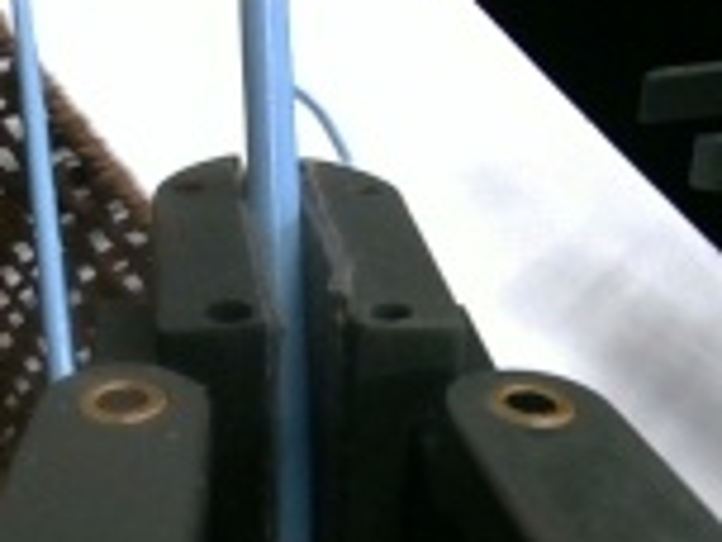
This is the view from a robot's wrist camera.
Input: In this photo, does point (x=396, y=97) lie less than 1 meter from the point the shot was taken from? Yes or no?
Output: Yes.
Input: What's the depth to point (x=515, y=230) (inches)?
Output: 23.2 inches.
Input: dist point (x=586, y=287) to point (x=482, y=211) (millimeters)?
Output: 72 millimeters.
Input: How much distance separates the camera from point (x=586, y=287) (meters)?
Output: 0.593 meters.
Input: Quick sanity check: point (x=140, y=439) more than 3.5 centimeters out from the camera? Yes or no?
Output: Yes.
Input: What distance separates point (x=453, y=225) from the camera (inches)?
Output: 21.9 inches.
